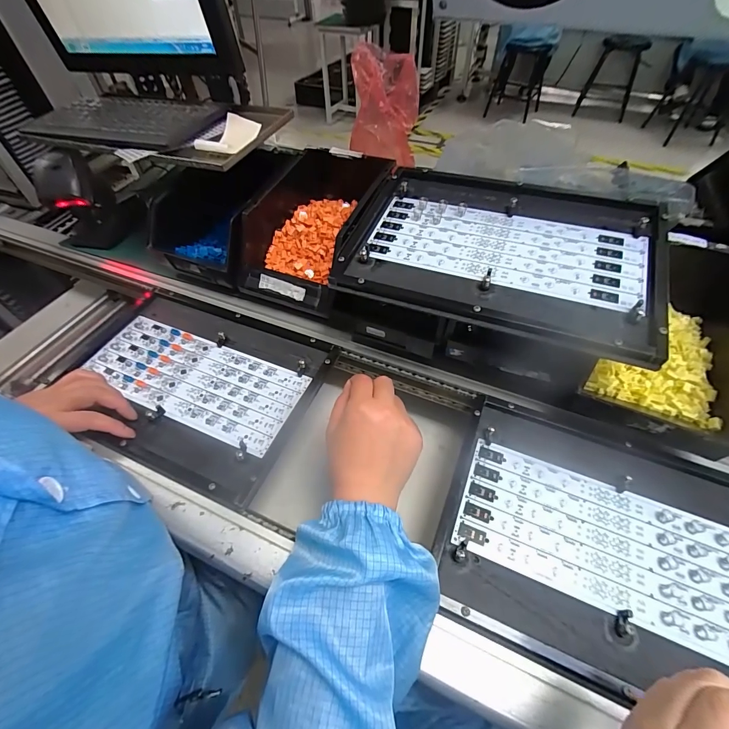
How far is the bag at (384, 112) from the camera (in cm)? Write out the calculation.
Opposite edges: (379, 47), (377, 157)
True size ≈ 18.4 cm
Apparent size = √((379 - 377)² + (157 - 47)²) = 110 px
Focal length ≈ 360 px
Depth = focal length · true size / apparent size = 360 · 18.4 / 110 = 60.2 cm
